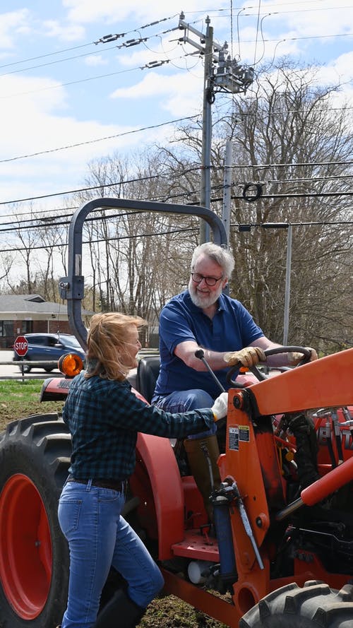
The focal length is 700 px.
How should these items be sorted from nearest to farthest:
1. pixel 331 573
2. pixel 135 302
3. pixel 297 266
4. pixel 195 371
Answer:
1. pixel 331 573
2. pixel 195 371
3. pixel 297 266
4. pixel 135 302

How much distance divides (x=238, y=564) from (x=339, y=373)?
3.27 feet

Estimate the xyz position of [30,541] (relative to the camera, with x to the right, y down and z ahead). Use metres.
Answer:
(-0.84, 1.30, 4.02)

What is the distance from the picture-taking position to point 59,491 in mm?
3525

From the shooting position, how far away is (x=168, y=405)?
367cm

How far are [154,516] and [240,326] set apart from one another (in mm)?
1230

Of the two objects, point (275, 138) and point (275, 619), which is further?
point (275, 138)

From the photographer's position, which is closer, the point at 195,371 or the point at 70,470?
the point at 70,470

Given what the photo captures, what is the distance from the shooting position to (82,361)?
13.7 feet

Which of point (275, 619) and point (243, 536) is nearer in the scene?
point (275, 619)

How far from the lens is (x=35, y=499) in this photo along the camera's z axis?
405 cm

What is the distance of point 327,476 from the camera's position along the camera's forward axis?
2.59 metres

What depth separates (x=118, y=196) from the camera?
38906 mm

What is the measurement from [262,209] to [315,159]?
3.96 metres

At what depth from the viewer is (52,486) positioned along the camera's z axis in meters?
3.56

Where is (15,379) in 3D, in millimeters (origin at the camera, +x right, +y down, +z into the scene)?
(-5269, 2145, 22922)

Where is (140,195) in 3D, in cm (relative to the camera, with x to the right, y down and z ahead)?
(-180, -598, 3538)

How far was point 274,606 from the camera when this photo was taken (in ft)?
7.91

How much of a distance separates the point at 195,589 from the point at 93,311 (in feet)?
165

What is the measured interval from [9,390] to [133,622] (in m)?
14.5

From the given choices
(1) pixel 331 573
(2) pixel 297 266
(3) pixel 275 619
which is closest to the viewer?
(3) pixel 275 619

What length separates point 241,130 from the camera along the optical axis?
3269 cm

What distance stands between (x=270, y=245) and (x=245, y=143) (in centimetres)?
543
